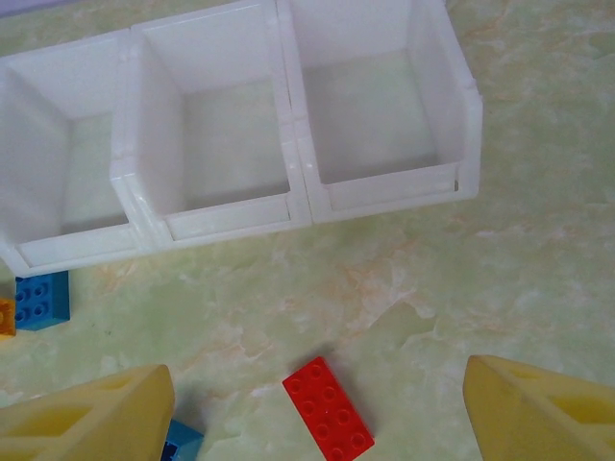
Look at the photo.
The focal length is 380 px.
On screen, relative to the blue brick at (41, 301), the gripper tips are lower.
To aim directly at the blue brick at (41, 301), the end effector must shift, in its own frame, down.
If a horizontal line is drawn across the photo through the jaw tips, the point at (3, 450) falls below it.
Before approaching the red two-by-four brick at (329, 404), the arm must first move 10 mm right and 133 mm down.
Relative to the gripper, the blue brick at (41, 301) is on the left.
